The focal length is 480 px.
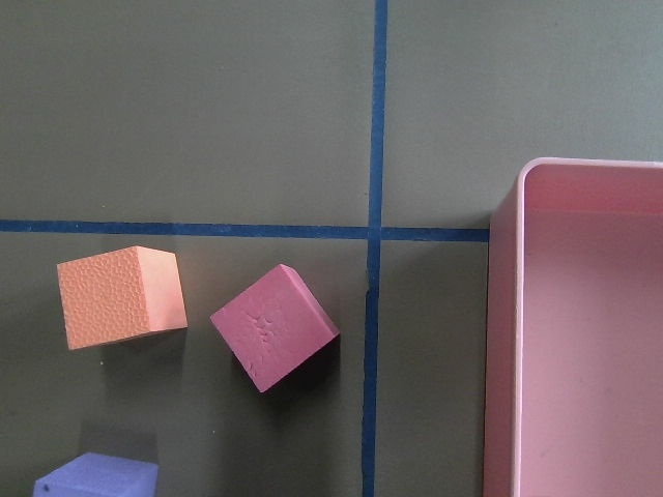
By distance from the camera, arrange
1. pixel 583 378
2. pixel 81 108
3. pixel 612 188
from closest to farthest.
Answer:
pixel 612 188 → pixel 583 378 → pixel 81 108

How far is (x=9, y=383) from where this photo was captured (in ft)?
1.270

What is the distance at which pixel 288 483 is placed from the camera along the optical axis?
361 mm

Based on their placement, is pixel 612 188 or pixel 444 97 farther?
pixel 444 97

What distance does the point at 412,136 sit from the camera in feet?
1.239

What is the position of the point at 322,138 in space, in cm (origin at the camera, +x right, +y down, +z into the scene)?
(-0.8, -8.7, 38.4)

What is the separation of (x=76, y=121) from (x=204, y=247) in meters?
0.158

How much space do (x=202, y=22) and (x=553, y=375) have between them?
1.295ft

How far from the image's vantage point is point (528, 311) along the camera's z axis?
355 mm

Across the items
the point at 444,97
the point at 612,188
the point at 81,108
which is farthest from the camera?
the point at 81,108

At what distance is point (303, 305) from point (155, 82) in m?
0.235

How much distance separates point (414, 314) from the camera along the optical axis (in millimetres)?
364

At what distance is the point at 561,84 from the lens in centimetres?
37.2

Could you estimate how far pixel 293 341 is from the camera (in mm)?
312

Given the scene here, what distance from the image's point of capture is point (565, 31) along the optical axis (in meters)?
0.375

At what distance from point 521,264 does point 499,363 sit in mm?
76

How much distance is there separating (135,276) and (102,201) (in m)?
0.108

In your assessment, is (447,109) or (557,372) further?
(447,109)

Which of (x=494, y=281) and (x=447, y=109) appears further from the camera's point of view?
(x=447, y=109)

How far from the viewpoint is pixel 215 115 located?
1.292ft

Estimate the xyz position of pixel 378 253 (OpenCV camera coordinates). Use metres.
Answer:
(0.036, 0.005, 0.371)

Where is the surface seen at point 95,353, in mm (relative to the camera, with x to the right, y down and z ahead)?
(-190, 86, 383)

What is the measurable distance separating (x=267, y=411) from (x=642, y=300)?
0.290m
